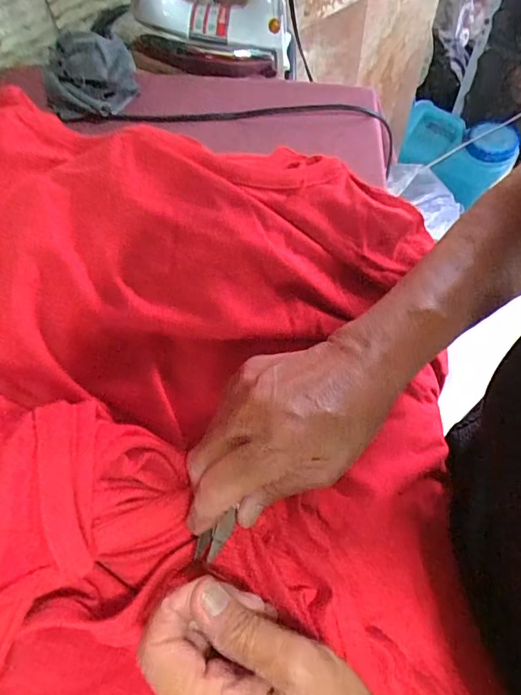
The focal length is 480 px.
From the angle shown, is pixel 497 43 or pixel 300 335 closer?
pixel 300 335

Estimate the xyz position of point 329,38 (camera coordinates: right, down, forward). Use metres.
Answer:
(0.114, -0.507, 0.790)

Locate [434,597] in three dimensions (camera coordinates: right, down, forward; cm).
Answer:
(11.0, 15.7, 30.3)

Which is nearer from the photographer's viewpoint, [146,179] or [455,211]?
[146,179]

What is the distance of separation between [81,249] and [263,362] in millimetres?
121

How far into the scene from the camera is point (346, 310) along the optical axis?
1.159 ft

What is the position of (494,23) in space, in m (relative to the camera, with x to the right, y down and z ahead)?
(0.576, -0.799, 1.184)

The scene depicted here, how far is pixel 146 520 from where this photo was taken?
0.267 m

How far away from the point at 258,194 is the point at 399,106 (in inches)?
37.35

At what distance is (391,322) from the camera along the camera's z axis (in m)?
0.289

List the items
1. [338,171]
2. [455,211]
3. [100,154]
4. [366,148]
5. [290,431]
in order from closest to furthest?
[290,431], [100,154], [338,171], [366,148], [455,211]

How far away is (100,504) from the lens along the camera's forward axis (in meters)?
0.254

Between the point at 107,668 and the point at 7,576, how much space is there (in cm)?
9.8

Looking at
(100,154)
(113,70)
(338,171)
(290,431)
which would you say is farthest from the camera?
(113,70)

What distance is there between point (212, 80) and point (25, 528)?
541 mm

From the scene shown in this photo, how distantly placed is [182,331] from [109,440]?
3.01 inches

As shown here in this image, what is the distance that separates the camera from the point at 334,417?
0.253 metres

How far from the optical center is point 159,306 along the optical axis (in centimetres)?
27.7

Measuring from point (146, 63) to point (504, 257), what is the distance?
1.843 ft

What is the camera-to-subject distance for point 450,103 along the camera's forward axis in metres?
1.550

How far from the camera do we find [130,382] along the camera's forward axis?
0.288 meters

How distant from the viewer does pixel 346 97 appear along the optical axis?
0.592 metres

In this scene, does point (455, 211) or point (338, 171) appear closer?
point (338, 171)
